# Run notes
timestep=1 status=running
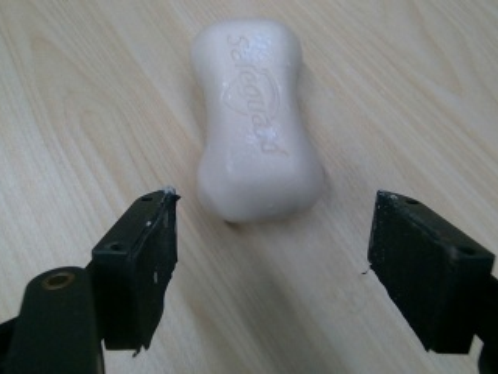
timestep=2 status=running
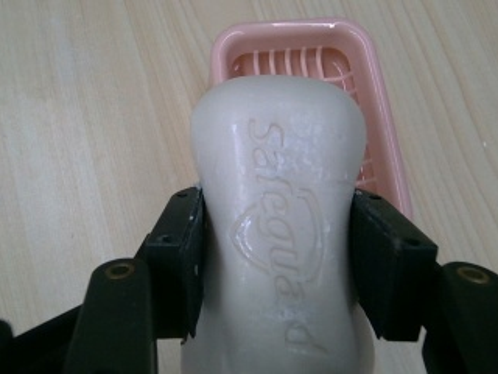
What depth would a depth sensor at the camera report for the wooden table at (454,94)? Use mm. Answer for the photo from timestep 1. 181
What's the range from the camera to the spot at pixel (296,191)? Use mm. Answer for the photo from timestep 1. 132
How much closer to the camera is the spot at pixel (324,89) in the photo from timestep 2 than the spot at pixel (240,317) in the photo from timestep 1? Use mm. 63
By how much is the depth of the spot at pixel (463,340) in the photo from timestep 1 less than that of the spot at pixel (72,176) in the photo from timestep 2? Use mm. 107
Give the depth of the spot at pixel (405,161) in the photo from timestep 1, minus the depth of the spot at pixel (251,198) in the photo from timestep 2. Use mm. 95
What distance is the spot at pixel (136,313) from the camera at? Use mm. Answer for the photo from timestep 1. 68
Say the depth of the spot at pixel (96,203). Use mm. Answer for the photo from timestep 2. 177
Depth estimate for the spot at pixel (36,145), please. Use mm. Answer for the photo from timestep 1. 156
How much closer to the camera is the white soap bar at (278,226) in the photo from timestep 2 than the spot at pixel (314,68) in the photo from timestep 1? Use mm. 107
